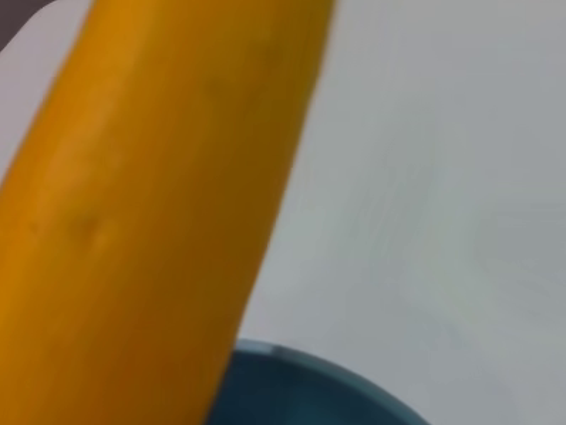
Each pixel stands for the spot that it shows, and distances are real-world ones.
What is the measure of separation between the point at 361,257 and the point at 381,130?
91 mm

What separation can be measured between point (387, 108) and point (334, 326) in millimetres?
146

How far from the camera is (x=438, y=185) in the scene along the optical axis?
16.60 inches

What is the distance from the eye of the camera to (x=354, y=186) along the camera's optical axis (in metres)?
0.450

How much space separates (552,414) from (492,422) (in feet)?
0.073

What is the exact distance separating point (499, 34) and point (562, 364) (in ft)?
0.725

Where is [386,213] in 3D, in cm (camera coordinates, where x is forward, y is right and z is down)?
(42.5, 5.1, 0.1)

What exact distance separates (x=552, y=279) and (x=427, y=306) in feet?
0.179

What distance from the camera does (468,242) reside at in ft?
1.270

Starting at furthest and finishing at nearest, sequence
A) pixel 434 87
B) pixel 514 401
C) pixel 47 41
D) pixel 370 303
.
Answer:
pixel 47 41, pixel 434 87, pixel 370 303, pixel 514 401

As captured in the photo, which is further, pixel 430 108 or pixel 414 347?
pixel 430 108

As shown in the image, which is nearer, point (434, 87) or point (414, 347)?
point (414, 347)

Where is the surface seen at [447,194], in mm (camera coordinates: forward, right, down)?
(414, 80, -9)

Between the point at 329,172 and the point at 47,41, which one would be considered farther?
the point at 47,41

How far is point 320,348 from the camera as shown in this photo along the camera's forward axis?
15.17 inches

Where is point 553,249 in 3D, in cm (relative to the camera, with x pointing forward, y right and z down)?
(36.2, 11.5, 1.6)

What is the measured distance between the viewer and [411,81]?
487 millimetres

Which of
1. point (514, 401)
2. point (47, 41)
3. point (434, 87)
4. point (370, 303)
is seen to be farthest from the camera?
point (47, 41)

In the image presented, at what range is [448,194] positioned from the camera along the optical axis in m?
0.414

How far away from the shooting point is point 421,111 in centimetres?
46.6

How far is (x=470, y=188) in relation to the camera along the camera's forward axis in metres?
0.410

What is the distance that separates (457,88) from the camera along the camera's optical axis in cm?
46.4

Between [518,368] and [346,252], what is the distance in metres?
0.116
